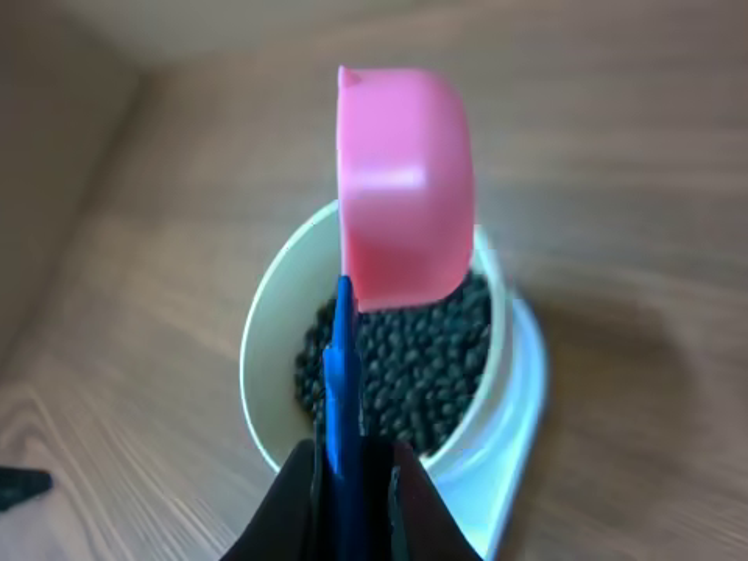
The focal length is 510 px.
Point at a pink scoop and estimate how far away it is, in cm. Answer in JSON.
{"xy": [402, 139], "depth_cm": 12.7}
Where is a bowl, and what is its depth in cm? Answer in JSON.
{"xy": [295, 289], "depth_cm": 33.4}
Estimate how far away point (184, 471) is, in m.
0.47
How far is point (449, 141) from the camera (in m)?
0.13
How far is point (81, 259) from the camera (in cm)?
78.6
